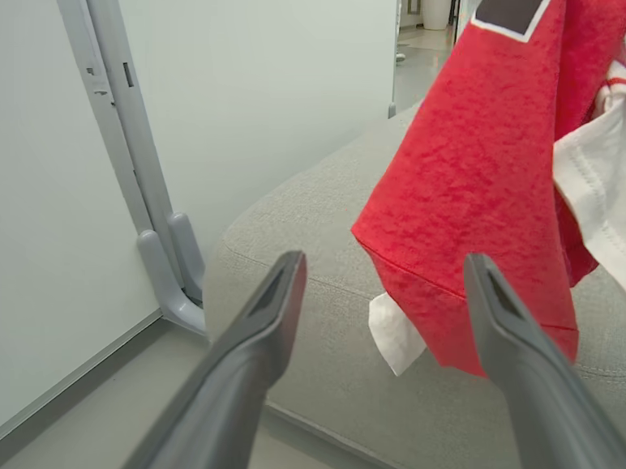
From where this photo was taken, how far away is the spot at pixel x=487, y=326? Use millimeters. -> 80 mm.
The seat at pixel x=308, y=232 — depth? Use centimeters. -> Maybe 48.6 cm.
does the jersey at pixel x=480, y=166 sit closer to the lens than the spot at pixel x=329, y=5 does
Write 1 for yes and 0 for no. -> 1
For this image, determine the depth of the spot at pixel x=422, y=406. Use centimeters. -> It's 38.3 cm away.
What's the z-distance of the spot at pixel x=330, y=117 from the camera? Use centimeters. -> It's roughly 113.6 cm from the lens.
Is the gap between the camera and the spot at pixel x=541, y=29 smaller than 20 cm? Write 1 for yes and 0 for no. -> 1
